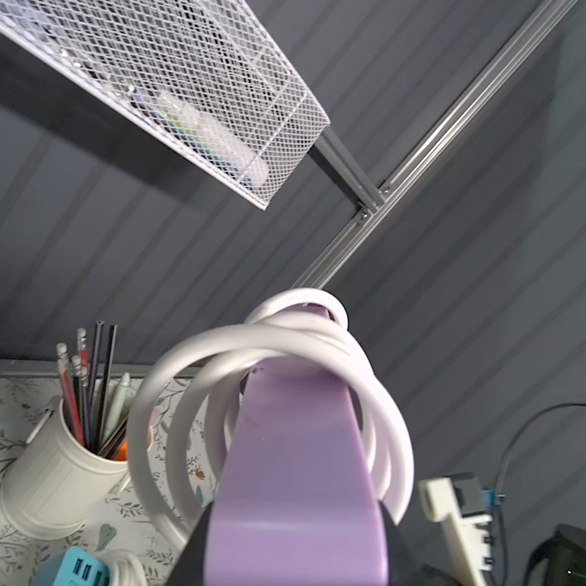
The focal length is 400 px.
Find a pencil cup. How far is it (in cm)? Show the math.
Pixel: (58, 479)
Endpoints: (24, 449), (88, 512)
Apparent size = √((88 − 24)² + (512 − 449)²) = 90 px
Actual size ≈ 8.1 cm
Depth = focal length × actual size / apparent size = 400 × 8.1 / 90 = 36.0 cm
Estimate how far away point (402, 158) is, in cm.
74.8
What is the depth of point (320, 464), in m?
0.078
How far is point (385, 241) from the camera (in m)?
0.778
